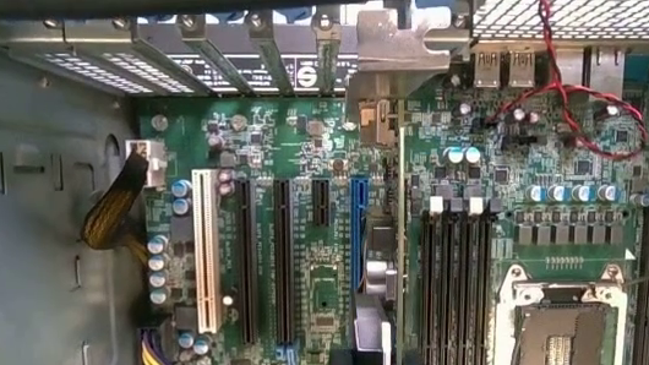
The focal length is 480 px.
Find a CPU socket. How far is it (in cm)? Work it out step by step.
Pixel: (556, 354)
Edges: (491, 339), (623, 339)
Span in the image = 623 − 491 = 132 px
Physical span ≈ 7.8 cm
Depth = focal length × physical span ÷ span in the image = 480 × 7.8 ÷ 132 = 28.4 cm
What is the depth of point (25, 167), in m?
0.170
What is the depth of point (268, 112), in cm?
25.7
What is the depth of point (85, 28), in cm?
14.2
